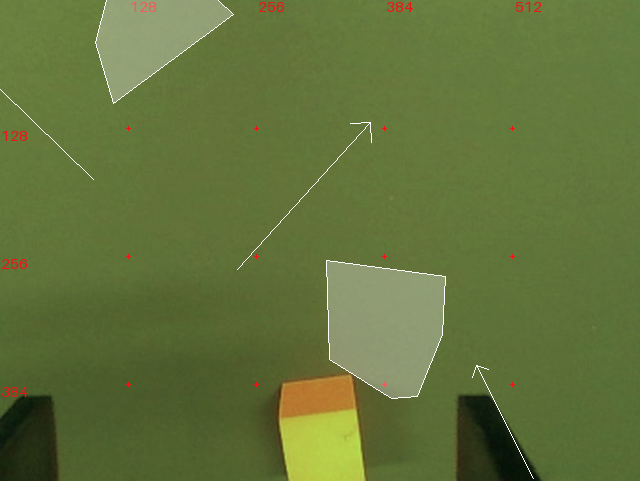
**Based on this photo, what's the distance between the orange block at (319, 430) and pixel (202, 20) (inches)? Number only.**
13.2

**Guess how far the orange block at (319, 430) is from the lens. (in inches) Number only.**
21.8

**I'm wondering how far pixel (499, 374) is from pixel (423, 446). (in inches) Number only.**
3.6

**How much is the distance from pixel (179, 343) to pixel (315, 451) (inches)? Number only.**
5.7

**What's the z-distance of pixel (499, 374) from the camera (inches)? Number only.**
23.7

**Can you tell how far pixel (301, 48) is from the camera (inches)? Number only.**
20.9

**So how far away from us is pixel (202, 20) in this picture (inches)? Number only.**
20.7

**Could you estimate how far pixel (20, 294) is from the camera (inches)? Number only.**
22.8

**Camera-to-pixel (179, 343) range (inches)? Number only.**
23.3

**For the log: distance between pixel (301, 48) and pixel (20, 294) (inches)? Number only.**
12.5

